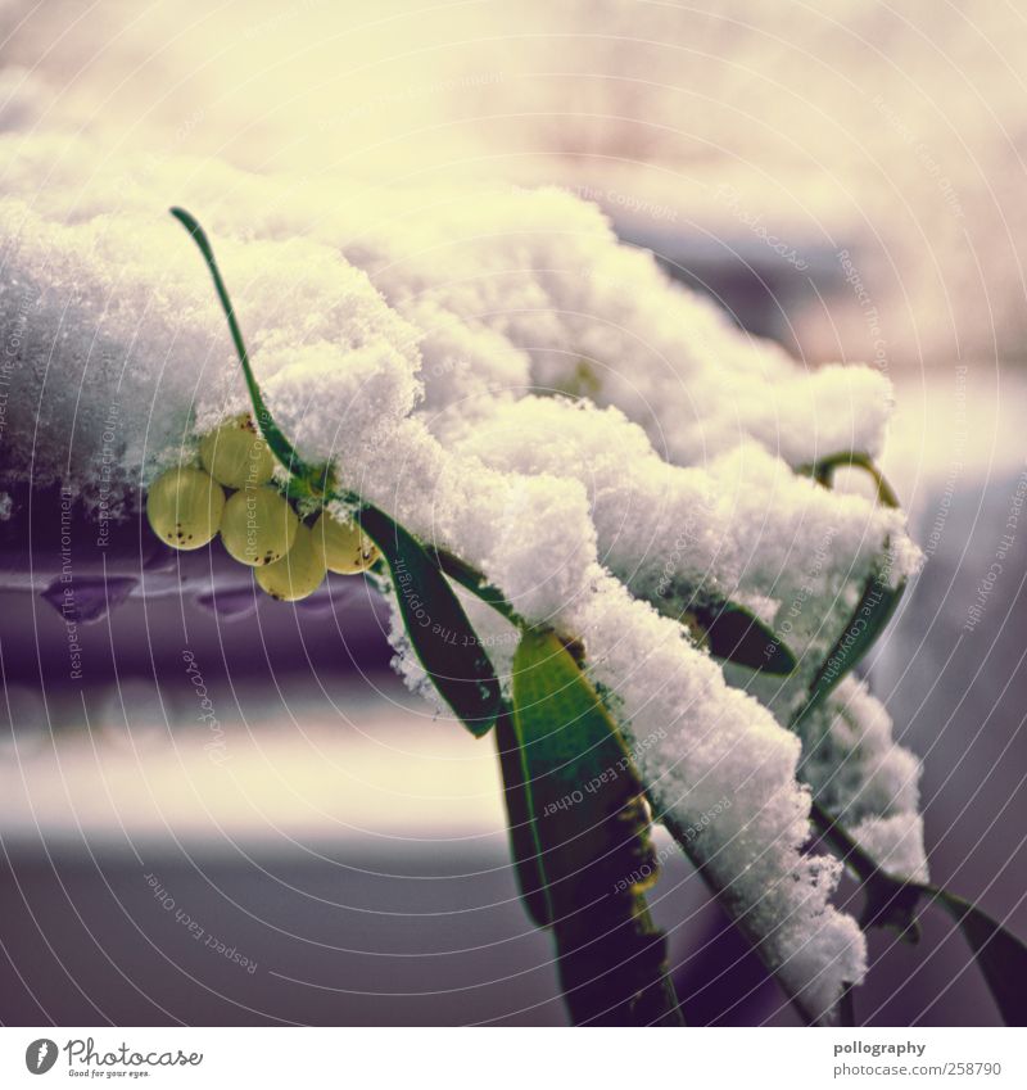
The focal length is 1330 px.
The green leaf at (587, 841) is how far from the camera? roughly 13.8 cm
Along the viewing direction, how far away is the yellow-green berry at (185, 507)? roughly 13.7 cm
Give me the depth of the point at (466, 589). roughly 13.7 cm
How far does the camera sit from the point at (257, 162)? roughly 13.9 cm
what's the real distance the yellow-green berry at (185, 507) to the green leaf at (587, 841) roughly 5.4 cm
What's the distance to the point at (491, 392) from the camera position? roughly 13.7 cm
